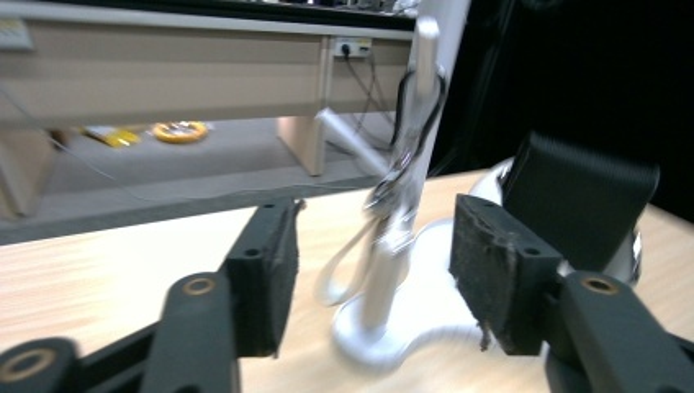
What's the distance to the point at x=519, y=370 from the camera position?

9.9 inches

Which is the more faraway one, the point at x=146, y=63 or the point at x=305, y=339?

the point at x=146, y=63

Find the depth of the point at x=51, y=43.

39.3 inches

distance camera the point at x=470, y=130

52.1 inches

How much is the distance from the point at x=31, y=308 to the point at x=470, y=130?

51.8 inches

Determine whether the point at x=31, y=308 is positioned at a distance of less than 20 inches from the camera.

yes

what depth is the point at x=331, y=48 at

52.8 inches

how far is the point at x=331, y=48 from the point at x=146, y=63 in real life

25.1 inches

